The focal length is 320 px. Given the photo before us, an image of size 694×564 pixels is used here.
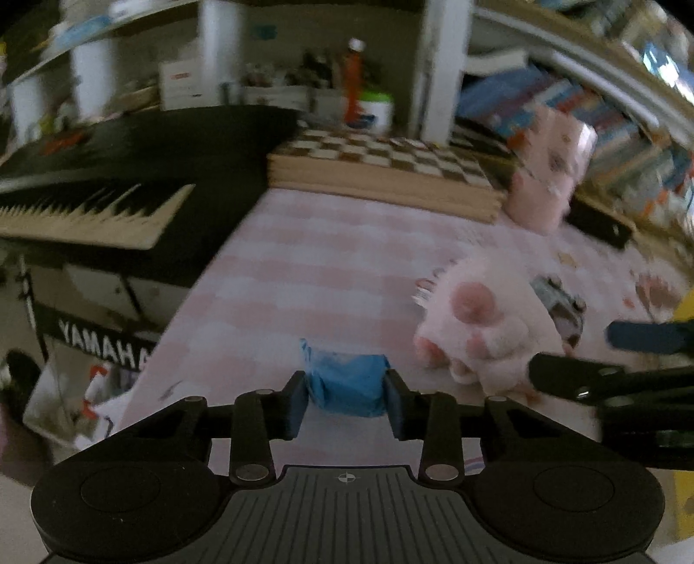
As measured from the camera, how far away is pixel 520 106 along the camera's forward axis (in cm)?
44.5

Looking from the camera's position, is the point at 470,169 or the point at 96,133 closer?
the point at 470,169

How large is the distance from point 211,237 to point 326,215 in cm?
12.6

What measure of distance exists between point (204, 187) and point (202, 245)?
0.094 meters

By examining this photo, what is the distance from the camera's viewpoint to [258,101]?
55.2cm

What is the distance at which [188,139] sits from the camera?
0.396 meters

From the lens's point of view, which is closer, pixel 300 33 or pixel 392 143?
pixel 392 143

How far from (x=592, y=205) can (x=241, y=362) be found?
510 millimetres

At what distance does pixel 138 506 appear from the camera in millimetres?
43

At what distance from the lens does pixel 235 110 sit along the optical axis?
45.8cm

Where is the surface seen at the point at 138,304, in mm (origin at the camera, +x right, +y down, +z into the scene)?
(-719, 18, 943)

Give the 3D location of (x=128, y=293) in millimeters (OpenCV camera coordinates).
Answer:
(-720, -20, 885)

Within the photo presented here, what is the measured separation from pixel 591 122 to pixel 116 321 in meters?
1.478

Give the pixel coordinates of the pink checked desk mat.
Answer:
[330, 268]

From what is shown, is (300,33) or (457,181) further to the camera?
(300,33)

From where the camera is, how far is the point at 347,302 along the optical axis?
25.5 cm

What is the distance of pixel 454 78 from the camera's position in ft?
1.230

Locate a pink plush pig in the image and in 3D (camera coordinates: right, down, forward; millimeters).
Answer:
(482, 330), at (72, 17, 166)

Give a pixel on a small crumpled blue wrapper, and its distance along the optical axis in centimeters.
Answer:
(347, 384), 14.0 centimeters

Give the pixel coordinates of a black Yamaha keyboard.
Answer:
[99, 186]

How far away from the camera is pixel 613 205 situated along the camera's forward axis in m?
0.375
